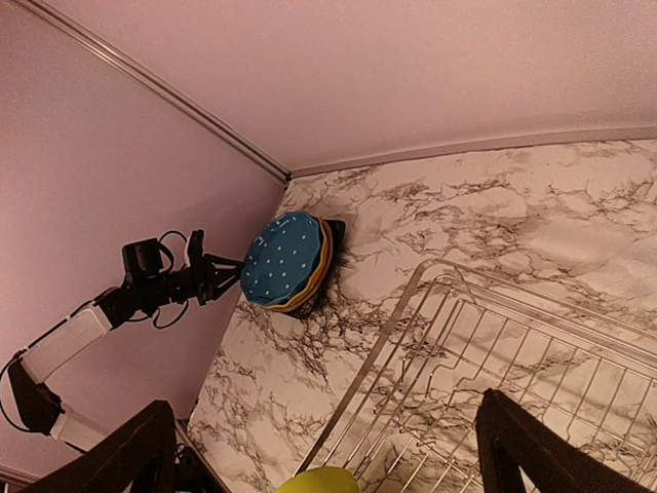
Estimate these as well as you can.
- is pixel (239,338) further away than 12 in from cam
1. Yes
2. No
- 1. Yes
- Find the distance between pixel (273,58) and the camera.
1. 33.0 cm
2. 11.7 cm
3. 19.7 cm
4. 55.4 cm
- 4. 55.4 cm
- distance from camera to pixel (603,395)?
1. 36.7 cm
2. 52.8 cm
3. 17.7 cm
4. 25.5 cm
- 4. 25.5 cm
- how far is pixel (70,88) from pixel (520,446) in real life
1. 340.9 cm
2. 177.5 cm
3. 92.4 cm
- 3. 92.4 cm
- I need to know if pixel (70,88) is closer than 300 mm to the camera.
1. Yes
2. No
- 2. No
